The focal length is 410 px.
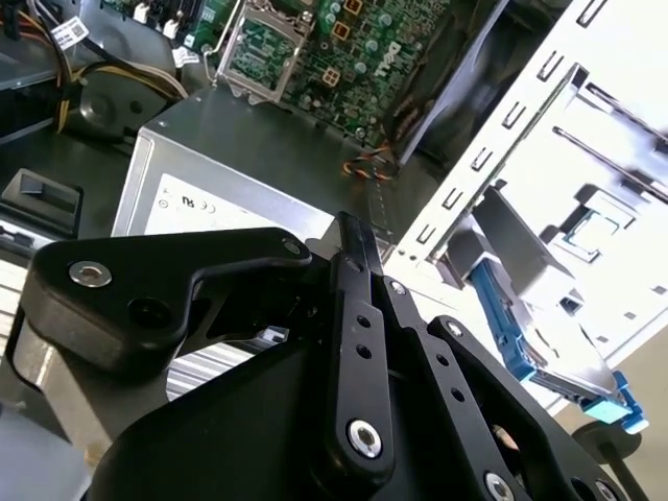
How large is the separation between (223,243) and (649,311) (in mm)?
519

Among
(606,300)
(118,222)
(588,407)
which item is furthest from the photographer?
(606,300)

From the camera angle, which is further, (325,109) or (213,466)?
(325,109)

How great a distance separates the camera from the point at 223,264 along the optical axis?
8.9cm

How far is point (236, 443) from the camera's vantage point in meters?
0.060

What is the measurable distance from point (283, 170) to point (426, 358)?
17.0 centimetres

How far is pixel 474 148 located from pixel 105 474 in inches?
6.98

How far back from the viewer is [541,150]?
0.349m

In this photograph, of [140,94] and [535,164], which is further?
[535,164]

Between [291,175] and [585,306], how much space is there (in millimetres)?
380

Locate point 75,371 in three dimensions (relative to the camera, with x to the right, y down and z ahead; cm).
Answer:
(-4.1, 1.9, 6.5)

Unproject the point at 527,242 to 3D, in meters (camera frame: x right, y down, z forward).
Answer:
(0.135, -0.005, 0.286)

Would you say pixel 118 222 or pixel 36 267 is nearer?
pixel 36 267

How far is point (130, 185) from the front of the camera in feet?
0.693

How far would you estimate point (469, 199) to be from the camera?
0.197m

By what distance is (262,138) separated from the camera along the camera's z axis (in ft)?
0.855

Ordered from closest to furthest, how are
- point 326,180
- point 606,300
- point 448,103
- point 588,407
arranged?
1. point 448,103
2. point 326,180
3. point 588,407
4. point 606,300

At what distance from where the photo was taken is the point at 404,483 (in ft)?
0.213

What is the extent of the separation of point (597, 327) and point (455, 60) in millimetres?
400

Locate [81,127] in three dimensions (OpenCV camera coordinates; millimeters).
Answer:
(-211, -102, 344)

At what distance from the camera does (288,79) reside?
316mm

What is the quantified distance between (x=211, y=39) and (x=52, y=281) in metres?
0.289

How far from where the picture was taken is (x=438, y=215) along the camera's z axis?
0.201m
